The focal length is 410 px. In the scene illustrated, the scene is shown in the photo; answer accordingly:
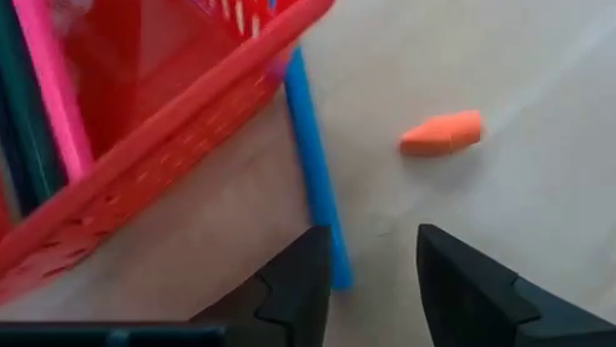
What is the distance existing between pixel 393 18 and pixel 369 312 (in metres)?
0.098

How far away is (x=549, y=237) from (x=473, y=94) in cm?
5.3

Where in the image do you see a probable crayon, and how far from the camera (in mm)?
(442, 134), 123 mm

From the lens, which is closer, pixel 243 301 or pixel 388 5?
pixel 243 301

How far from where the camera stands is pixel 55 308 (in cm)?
12.5

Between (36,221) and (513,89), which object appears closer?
(36,221)

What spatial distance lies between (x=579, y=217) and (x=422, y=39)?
0.258 feet

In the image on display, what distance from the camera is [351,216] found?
0.127m

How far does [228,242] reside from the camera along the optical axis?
12.7cm

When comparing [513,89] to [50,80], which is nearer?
[50,80]

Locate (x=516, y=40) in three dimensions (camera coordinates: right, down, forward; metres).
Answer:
(0.073, -0.046, 0.135)

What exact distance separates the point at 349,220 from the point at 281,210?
0.071 feet

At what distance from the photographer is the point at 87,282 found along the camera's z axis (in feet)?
0.415

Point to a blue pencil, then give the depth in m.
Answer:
(313, 170), 0.125 m

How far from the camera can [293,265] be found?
0.079 metres

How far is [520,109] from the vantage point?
13.0 centimetres

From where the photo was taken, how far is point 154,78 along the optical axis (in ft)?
0.437

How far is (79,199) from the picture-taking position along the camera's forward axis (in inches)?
2.88

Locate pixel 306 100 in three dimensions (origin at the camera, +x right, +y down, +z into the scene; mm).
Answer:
(0, -23, 129)
